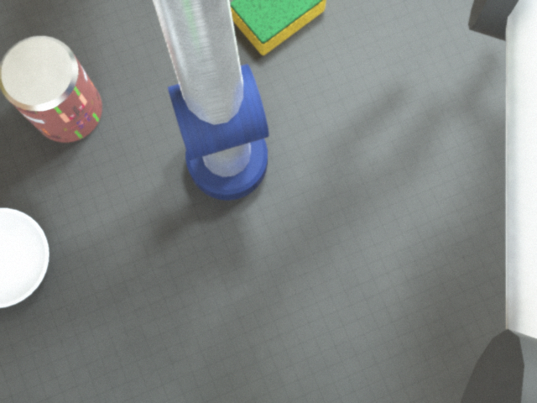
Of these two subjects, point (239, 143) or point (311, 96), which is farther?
point (311, 96)

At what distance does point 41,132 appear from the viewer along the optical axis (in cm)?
75.0

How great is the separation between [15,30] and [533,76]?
59.8 centimetres

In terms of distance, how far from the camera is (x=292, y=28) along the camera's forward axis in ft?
2.545

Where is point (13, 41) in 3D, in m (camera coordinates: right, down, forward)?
(-0.279, -0.175, 0.791)

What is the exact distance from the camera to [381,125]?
77.4 centimetres

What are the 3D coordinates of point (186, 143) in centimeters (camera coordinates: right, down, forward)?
(-6.6, -4.7, 58.0)

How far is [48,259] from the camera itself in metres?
0.742

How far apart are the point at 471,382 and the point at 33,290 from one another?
50.9 centimetres

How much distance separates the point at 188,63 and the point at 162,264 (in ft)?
0.954

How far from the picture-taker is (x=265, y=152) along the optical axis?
0.733 m

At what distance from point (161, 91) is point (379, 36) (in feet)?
0.808

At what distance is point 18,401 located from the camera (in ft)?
2.340

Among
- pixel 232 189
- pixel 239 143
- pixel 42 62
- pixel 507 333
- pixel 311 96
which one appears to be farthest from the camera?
pixel 311 96

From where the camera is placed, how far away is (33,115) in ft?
2.226

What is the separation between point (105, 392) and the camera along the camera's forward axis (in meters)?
0.716

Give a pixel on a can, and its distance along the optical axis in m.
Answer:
[50,88], 0.664 m

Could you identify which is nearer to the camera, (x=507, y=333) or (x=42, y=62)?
(x=507, y=333)
